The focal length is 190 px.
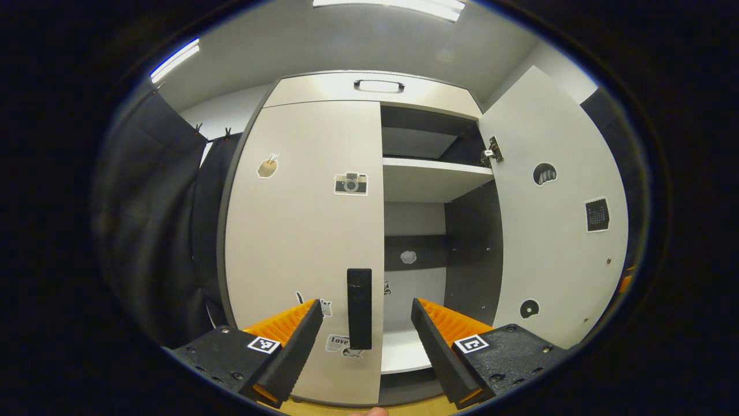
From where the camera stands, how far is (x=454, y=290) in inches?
19.25

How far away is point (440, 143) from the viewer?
1.676 ft

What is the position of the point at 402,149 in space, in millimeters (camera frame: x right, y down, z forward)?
(116, -234, 572)

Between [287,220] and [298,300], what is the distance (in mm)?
138

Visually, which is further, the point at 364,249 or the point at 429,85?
the point at 429,85

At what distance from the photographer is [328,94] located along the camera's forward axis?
0.328 m

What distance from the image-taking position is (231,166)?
0.266m

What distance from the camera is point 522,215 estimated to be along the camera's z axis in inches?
9.51

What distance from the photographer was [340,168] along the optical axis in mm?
285

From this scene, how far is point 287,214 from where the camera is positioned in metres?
0.261

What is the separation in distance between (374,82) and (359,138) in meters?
0.223

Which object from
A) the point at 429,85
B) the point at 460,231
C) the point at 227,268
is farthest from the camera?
the point at 460,231

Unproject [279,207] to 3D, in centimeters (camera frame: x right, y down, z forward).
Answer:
(-13.6, -0.9, 26.2)

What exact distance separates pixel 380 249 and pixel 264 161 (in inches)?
10.13

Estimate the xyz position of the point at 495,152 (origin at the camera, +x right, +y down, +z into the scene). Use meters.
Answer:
(0.271, -0.144, 0.303)

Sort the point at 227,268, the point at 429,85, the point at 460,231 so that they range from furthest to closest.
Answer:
the point at 460,231, the point at 429,85, the point at 227,268

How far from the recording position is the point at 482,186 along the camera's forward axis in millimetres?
386

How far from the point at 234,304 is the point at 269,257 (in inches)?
5.21

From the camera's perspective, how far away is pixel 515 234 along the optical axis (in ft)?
0.853

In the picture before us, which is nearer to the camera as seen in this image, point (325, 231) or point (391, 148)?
point (325, 231)

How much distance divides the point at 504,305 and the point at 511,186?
267mm

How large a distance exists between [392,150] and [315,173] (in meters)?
0.377

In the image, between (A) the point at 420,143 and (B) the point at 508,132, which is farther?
(A) the point at 420,143
